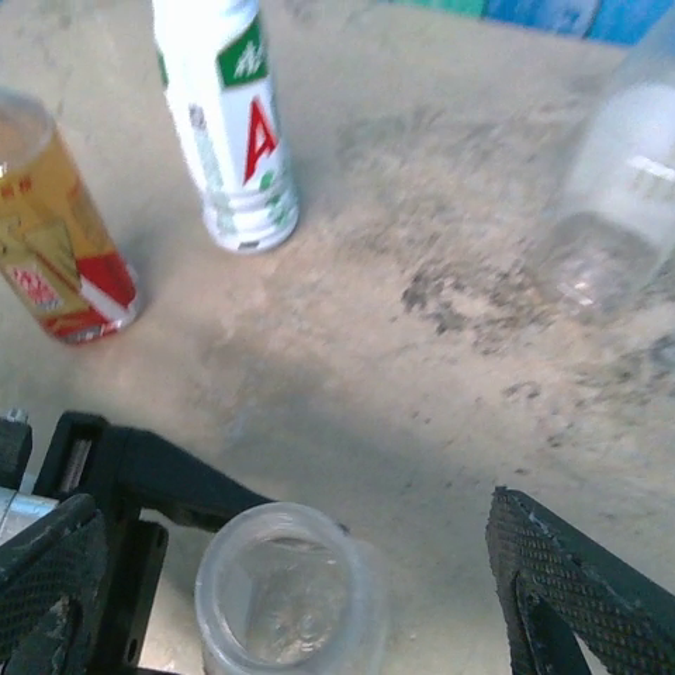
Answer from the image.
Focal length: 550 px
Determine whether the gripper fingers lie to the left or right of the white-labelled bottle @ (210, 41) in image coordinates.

Right

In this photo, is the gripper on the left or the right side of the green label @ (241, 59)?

Right

